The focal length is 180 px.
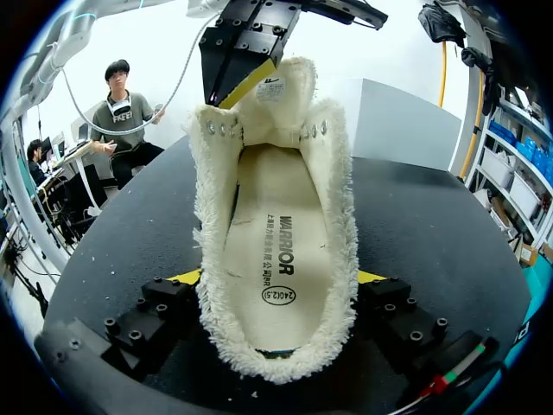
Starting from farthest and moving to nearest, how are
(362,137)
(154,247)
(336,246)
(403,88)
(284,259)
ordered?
(403,88) > (362,137) > (154,247) > (284,259) > (336,246)

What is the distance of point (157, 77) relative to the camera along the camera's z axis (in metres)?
1.011

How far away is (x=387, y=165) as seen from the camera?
0.276m

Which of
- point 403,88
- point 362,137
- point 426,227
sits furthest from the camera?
point 403,88

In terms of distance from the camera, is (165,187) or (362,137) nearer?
(165,187)

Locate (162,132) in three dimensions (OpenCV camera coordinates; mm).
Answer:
(-1063, -671, 1336)

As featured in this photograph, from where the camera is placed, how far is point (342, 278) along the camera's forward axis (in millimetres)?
71

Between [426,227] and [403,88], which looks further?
[403,88]

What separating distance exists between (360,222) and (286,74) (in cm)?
15.0

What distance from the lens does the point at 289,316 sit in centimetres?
7.7

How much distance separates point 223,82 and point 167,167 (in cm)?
23.6

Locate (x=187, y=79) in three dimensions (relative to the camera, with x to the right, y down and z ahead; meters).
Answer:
(-0.764, -1.050, 1.112)

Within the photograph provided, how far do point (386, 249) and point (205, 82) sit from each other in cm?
18.2

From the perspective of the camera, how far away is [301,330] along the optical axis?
7.0 centimetres

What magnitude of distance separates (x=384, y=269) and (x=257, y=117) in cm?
16.7

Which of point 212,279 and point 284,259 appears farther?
point 284,259

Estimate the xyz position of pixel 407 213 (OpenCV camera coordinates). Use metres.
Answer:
(0.149, 0.010, 0.173)

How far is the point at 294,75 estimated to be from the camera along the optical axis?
0.398ft

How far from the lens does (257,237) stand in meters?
0.116

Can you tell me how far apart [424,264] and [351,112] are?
0.273 meters

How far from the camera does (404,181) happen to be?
0.772 ft

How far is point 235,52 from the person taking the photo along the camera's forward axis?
0.074 meters

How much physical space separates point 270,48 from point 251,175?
105 mm
